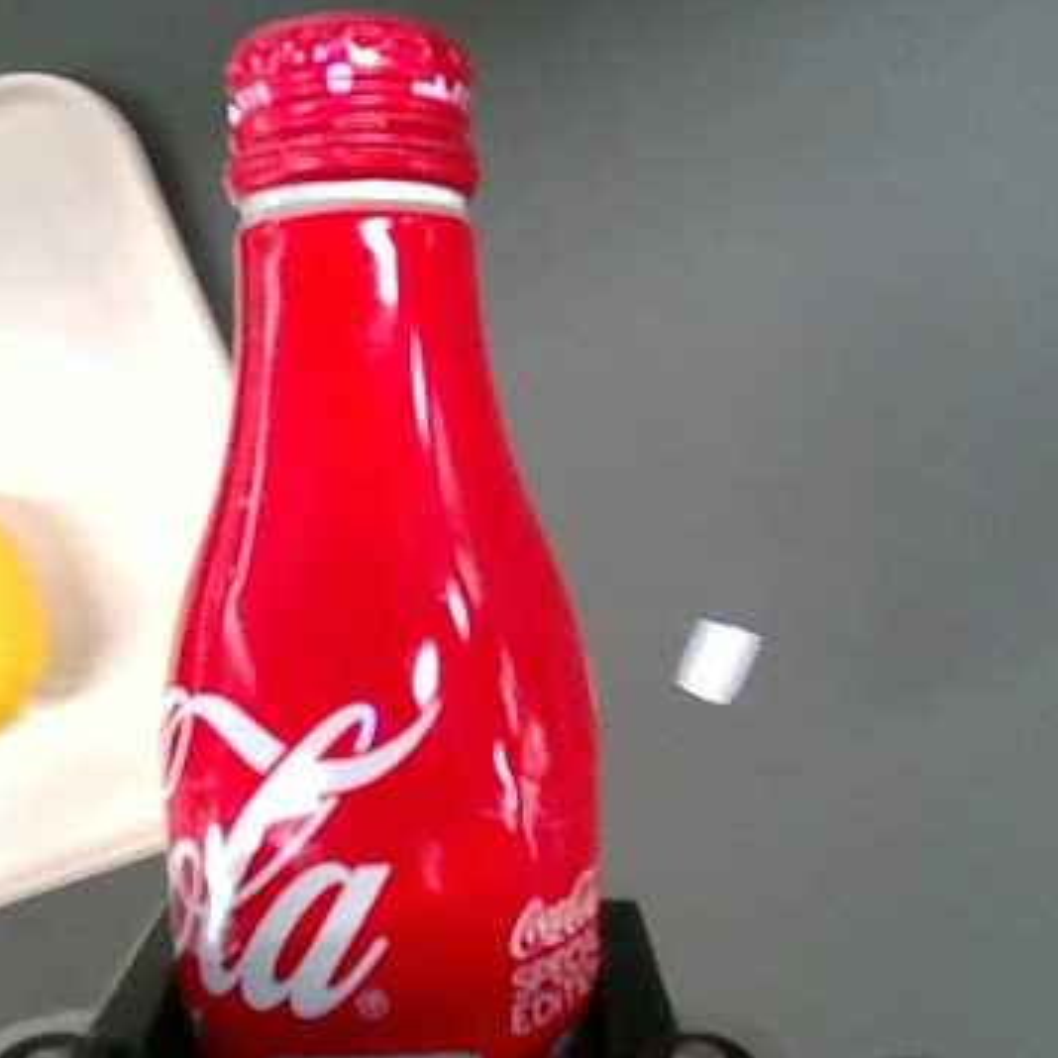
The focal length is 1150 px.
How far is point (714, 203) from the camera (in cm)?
38.8
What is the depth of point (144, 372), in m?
0.40
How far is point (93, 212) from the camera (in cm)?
38.3
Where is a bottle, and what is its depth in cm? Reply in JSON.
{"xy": [375, 723], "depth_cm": 11.2}
